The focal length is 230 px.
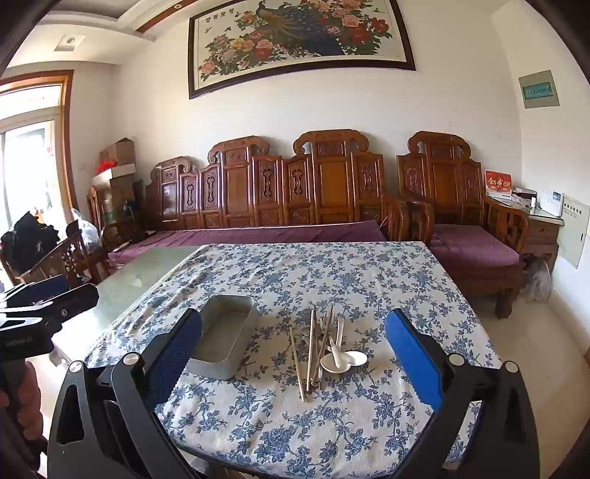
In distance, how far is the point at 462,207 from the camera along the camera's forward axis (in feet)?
4.164

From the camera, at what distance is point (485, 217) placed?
46.52 inches

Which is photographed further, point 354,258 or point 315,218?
point 315,218

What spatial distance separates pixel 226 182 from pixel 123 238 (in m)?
1.082

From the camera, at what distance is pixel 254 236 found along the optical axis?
145.0 centimetres

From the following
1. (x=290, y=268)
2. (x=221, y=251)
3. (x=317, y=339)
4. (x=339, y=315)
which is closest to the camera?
(x=317, y=339)

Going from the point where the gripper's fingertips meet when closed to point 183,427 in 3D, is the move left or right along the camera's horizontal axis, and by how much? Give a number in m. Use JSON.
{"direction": "left", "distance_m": 0.182}

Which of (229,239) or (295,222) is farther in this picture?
(295,222)

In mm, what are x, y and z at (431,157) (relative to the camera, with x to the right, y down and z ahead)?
(958, -633, 1277)

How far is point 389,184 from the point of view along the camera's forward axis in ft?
4.841

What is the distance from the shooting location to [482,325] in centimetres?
37.4

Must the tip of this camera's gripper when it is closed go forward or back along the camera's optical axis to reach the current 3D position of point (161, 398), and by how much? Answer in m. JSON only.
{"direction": "back", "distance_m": 0.066}

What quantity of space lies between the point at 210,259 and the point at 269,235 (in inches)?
23.71

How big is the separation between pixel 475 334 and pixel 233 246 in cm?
94.6

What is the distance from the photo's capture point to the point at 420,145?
129.6cm

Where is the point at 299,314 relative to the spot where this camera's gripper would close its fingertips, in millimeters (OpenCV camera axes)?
(14, 121, 404)

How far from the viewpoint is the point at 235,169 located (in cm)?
162.6

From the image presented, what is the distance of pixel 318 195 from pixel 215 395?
138.4cm

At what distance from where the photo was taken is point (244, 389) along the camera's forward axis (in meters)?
0.341

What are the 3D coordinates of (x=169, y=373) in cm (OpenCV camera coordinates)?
(-5.2, 5.2, 7.4)

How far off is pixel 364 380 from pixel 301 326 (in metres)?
0.196

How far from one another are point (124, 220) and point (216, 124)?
1186 millimetres

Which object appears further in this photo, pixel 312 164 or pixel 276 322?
pixel 312 164

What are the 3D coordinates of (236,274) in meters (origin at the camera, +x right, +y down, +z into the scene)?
(-0.191, 0.086, 0.746)

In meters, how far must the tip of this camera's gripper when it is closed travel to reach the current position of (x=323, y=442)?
0.271

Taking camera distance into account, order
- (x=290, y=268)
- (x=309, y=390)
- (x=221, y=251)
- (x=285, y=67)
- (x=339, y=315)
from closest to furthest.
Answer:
(x=309, y=390) → (x=339, y=315) → (x=290, y=268) → (x=221, y=251) → (x=285, y=67)

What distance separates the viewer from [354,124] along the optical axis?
4.536 ft
